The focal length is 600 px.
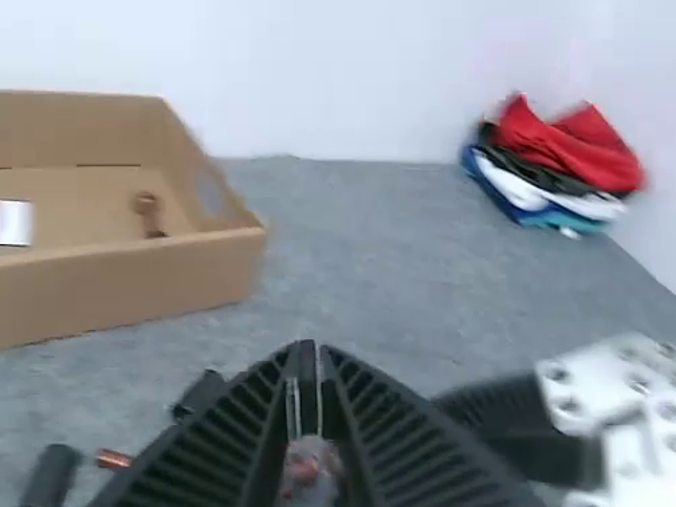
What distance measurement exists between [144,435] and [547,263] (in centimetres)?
47.2

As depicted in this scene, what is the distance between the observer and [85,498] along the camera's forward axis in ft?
1.005

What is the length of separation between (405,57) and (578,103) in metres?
0.279

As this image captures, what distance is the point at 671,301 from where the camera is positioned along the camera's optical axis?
2.262ft

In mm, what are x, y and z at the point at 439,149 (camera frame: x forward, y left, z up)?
(751, -126, 130)

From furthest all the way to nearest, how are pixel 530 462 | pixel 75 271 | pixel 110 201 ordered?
pixel 110 201 > pixel 75 271 > pixel 530 462

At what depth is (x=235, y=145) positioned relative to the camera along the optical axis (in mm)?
607

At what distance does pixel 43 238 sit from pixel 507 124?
535 mm

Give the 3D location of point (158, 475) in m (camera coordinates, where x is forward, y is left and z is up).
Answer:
(0.093, 0.027, -0.034)

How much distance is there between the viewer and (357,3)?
57.1cm

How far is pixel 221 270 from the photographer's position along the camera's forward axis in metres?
0.412

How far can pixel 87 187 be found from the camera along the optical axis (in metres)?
0.492

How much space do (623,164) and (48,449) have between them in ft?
2.191

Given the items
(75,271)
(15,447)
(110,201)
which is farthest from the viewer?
(110,201)

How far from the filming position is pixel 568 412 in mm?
159

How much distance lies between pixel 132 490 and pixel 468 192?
681 millimetres

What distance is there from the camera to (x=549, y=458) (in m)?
0.163

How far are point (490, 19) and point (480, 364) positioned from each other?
0.388 m

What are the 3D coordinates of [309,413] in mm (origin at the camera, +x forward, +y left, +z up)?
(116, 6, -31)

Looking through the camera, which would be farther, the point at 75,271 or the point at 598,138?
the point at 598,138

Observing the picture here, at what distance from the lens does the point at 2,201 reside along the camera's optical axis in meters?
0.445

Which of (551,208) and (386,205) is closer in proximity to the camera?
(386,205)

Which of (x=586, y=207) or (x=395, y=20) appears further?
(x=586, y=207)
